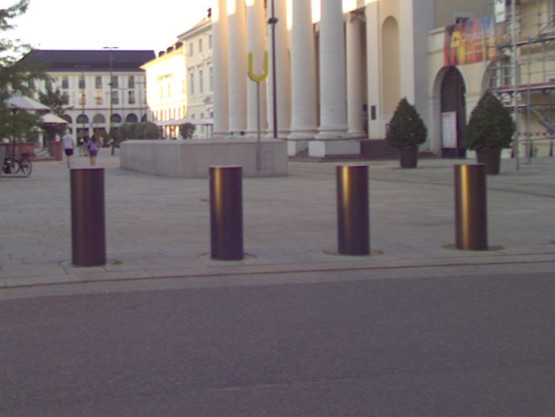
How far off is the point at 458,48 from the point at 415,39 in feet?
10.7

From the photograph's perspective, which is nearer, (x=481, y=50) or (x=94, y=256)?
(x=94, y=256)

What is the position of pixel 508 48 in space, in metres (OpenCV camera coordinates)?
(10.01, -6.92, 36.67)

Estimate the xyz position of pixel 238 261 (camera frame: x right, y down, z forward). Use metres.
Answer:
(-0.44, 0.54, 8.59)

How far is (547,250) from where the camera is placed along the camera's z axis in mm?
10004

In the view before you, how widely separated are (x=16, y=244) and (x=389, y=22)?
4013 cm

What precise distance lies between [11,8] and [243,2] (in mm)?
33955

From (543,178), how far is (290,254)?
20524 millimetres

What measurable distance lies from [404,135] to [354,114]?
716 inches

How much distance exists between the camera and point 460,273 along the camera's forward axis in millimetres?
8330

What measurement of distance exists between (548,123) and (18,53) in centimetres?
2100

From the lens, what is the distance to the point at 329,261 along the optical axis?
29.1 ft

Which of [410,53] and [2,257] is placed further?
[410,53]

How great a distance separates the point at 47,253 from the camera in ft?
30.3

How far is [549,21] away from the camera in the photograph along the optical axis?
35.8 metres

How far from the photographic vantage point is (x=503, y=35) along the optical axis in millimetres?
39114

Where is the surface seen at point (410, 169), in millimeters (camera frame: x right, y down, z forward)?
(5441, -1631, 34752)

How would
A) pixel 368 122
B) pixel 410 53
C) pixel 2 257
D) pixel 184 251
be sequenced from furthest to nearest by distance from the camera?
1. pixel 368 122
2. pixel 410 53
3. pixel 184 251
4. pixel 2 257

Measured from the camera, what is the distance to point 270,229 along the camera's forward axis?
1206 cm

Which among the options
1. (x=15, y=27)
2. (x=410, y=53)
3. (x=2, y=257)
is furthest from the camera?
(x=410, y=53)

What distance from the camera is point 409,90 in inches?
1770

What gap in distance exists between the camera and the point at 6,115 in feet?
81.7
